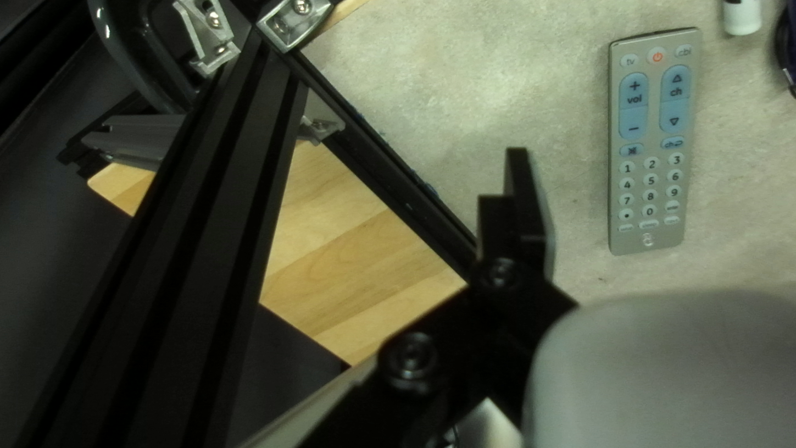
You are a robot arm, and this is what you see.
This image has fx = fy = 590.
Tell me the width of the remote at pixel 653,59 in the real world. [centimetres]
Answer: The width of the remote at pixel 653,59 is 4.9 cm.
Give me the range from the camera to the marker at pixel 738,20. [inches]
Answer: The marker at pixel 738,20 is at a depth of 11.9 in.
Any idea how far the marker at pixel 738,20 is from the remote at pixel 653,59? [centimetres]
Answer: The distance of the marker at pixel 738,20 from the remote at pixel 653,59 is about 4.6 cm.
